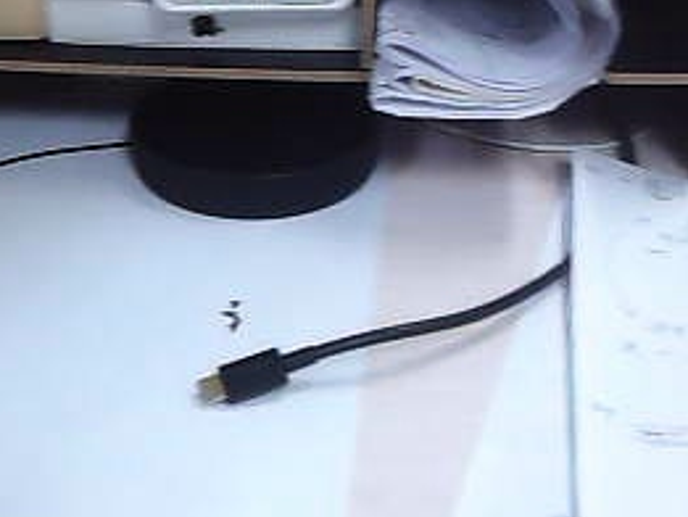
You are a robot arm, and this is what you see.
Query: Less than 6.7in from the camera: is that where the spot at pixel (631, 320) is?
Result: Nope.
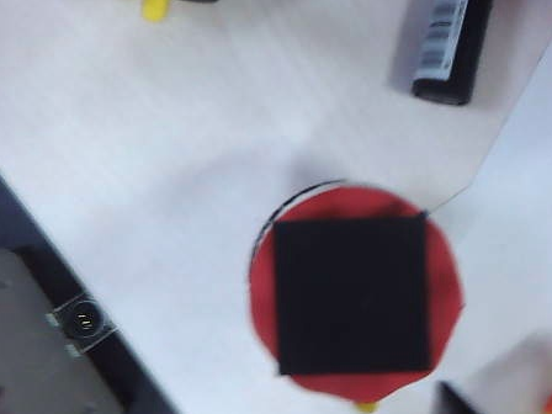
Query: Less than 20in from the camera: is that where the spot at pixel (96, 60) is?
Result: Yep.
